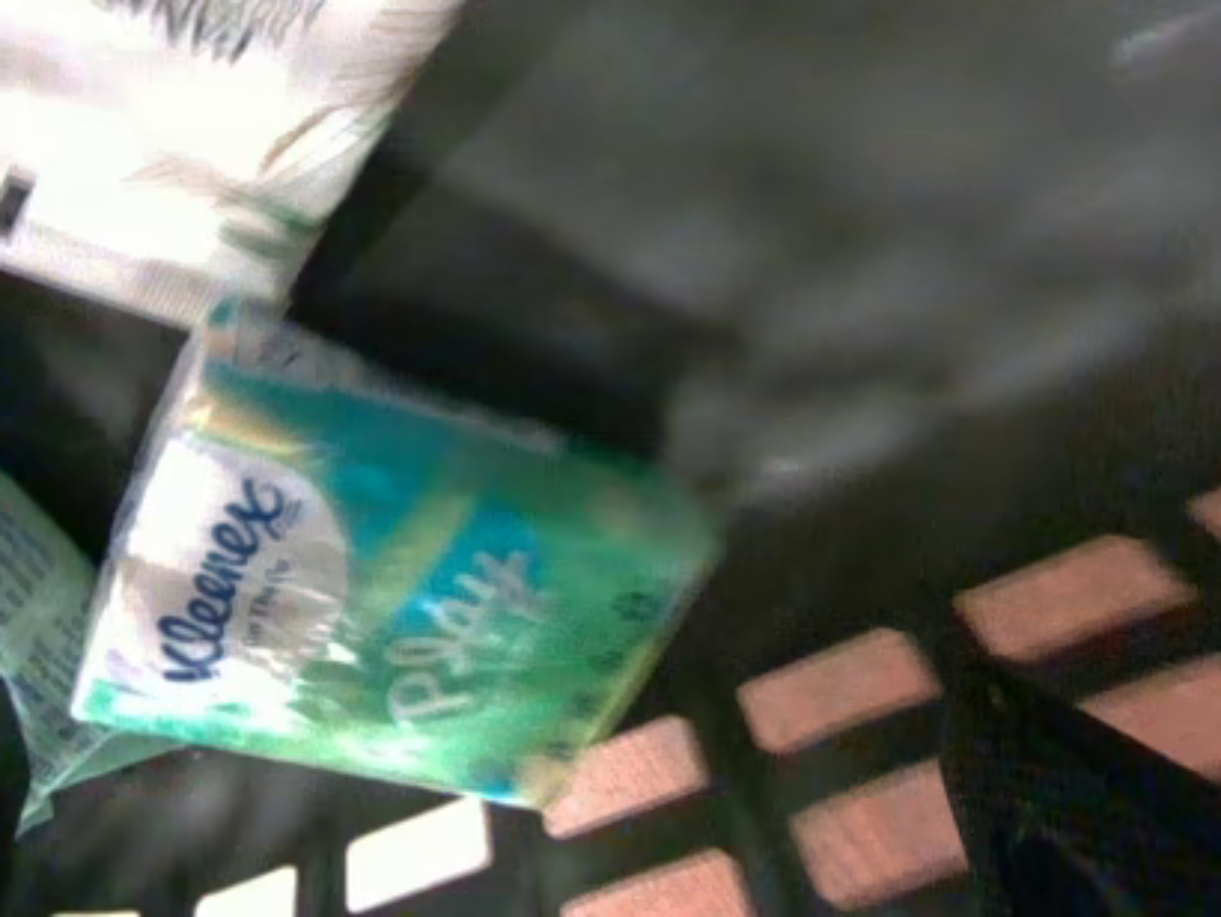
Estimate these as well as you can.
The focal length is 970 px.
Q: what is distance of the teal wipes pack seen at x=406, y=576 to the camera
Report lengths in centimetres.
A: 12
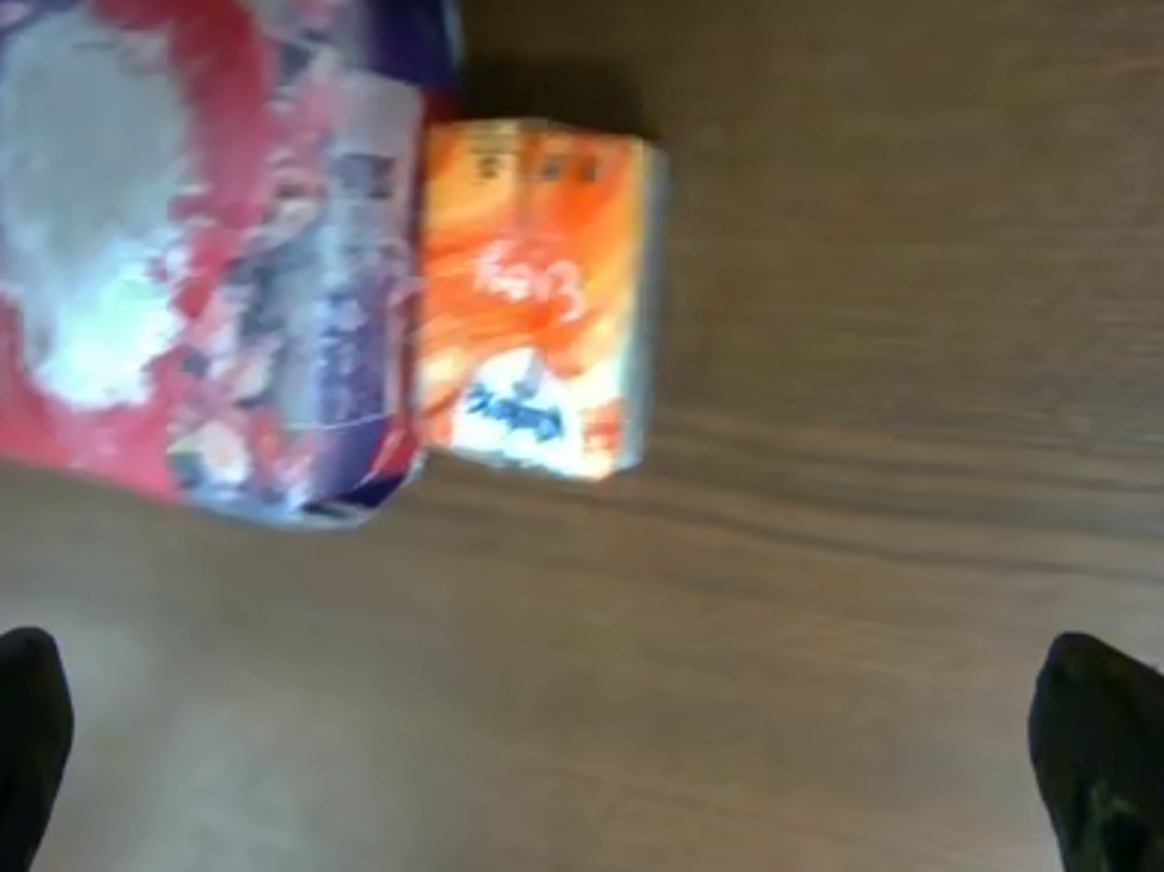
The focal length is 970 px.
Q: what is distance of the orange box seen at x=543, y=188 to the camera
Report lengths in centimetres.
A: 21
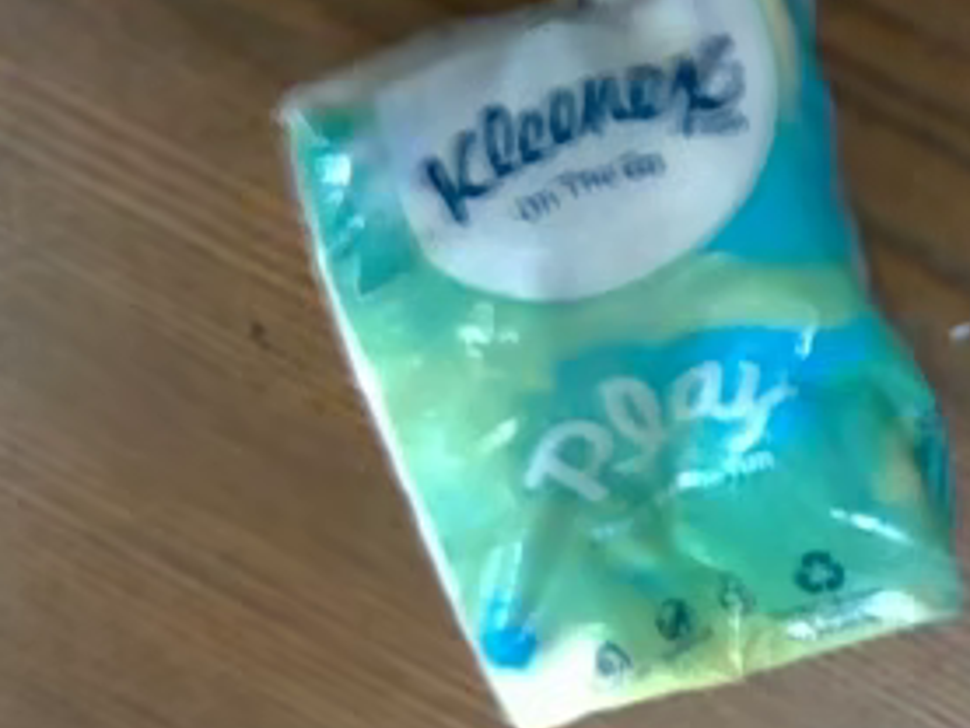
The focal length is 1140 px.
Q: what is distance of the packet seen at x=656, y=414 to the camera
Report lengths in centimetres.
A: 11
